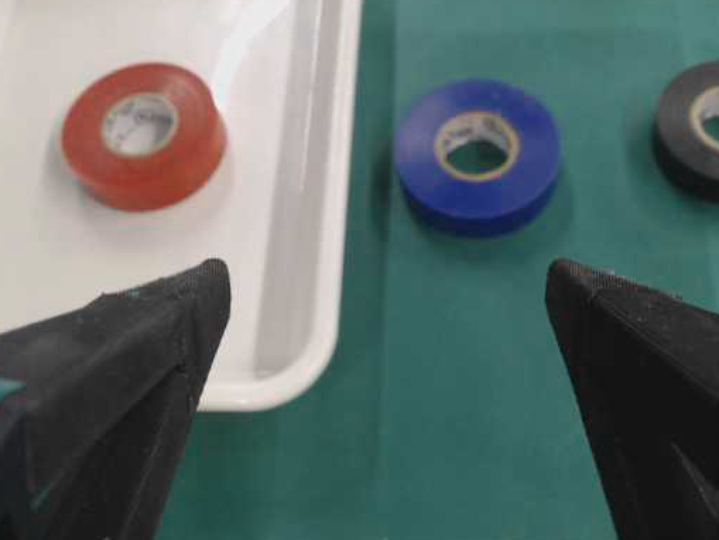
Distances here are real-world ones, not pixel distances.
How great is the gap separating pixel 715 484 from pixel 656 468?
28 millimetres

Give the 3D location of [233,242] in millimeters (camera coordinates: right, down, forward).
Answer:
(-58, -13, 413)

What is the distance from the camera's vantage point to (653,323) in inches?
4.75

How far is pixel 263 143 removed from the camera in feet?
1.432

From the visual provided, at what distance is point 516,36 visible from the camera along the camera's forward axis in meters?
0.451

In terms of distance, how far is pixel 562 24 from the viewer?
1.479ft

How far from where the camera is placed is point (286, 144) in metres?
0.435

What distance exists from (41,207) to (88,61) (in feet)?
0.293

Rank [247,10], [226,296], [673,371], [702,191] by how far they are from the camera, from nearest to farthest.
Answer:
[673,371], [226,296], [702,191], [247,10]

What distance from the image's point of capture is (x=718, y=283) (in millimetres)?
378

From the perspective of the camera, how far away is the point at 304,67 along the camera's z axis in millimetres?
456

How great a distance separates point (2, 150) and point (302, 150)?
0.153 meters

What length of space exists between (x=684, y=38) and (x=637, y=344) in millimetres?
365

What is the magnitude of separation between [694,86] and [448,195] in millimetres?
125

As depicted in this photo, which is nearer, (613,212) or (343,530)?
(343,530)

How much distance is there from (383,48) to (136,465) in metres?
0.356

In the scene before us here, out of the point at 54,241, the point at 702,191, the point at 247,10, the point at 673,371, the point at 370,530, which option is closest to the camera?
the point at 673,371

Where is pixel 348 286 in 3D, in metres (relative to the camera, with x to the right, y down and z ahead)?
(-0.005, 0.007, 0.397)

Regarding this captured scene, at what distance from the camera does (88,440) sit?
110mm

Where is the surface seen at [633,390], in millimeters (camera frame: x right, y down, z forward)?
(37, 16, 122)

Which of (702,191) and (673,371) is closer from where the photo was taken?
(673,371)

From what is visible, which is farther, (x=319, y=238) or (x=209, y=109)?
(x=209, y=109)

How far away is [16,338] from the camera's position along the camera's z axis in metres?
0.118
